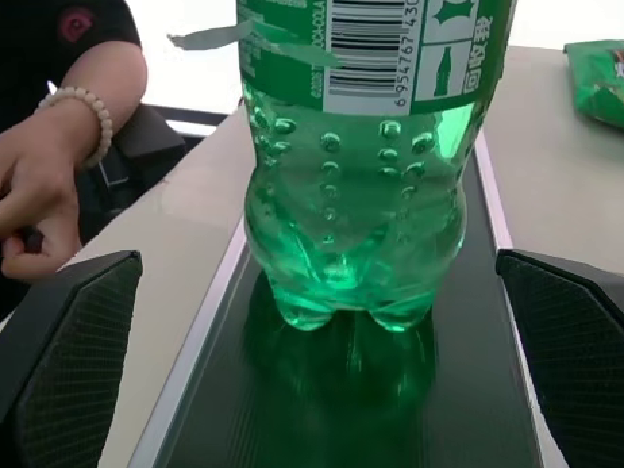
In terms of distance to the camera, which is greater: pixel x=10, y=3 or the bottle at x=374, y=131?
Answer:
pixel x=10, y=3
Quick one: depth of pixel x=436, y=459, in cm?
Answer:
about 11.9 centimeters
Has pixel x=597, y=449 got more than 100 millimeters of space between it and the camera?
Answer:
no
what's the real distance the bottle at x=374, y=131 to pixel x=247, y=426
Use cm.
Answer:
about 7.3 centimeters
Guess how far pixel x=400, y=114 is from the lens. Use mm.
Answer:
about 105 millimeters
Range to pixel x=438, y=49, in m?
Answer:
about 0.097 meters
